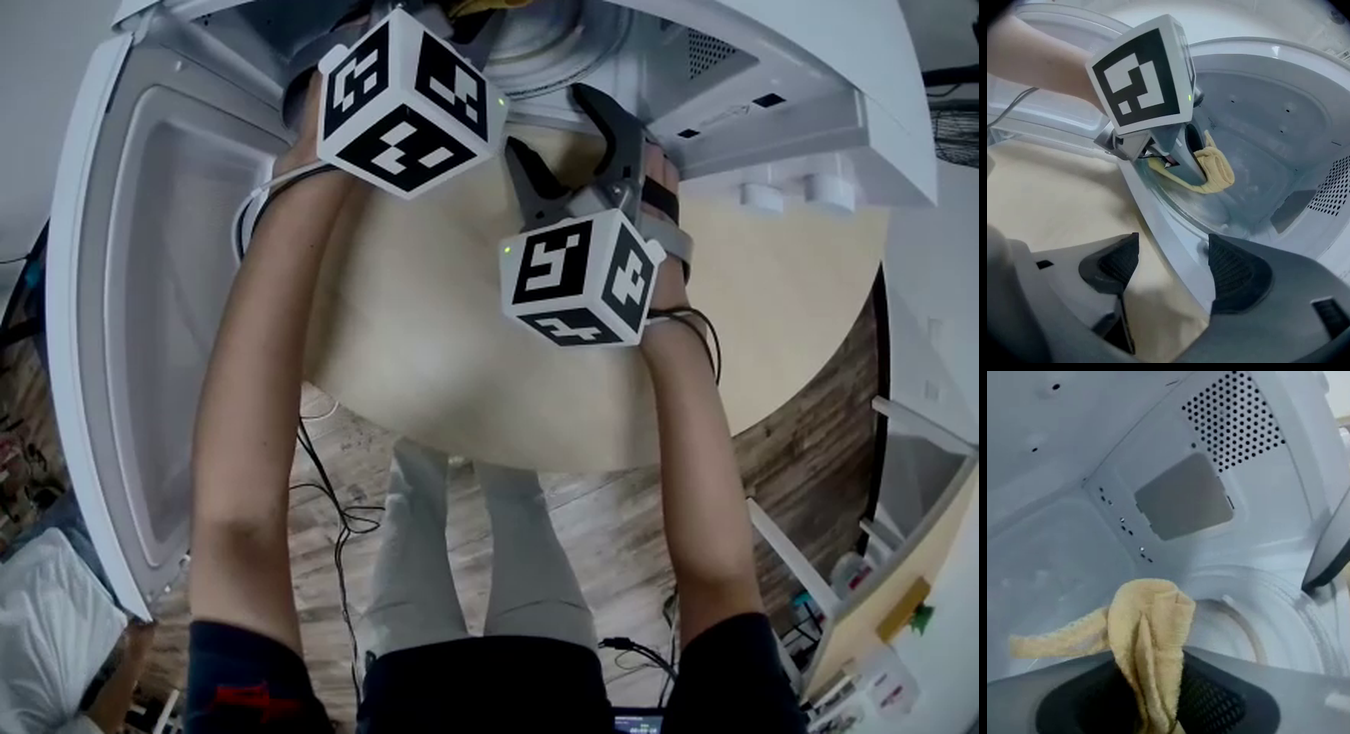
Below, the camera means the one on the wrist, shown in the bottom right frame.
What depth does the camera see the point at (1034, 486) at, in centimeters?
Roughly 16.7 cm.

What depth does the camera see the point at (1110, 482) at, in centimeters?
Roughly 21.7 cm.

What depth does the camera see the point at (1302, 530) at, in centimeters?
Roughly 13.9 cm.

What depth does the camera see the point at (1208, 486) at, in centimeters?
Roughly 16.3 cm.

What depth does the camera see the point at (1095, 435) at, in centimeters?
Roughly 15.3 cm.

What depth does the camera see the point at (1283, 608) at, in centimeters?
Roughly 11.6 cm.

